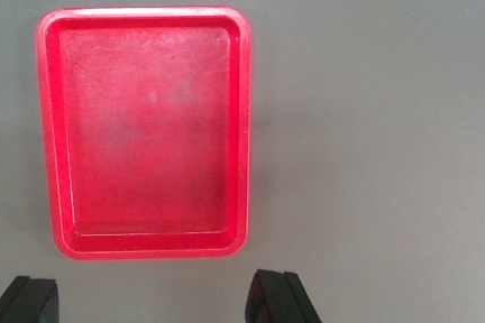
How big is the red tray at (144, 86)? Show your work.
Real span ≈ 33.1 cm
Opposite edges: (143, 7), (147, 256)
Span in the image = √((147 - 143)² + (256 - 7)²) = 249 px
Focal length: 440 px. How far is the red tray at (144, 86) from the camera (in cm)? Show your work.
Distance = focal length · real span / span in the image = 440 · 33.1 / 249 = 58.5 cm
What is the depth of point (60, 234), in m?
0.590
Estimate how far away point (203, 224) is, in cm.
62.1
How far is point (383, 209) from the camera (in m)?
0.622
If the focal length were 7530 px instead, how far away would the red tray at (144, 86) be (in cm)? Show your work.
Distance = focal length · real span / span in the image = 7530 · 33.1 / 249 = 1001.0 cm
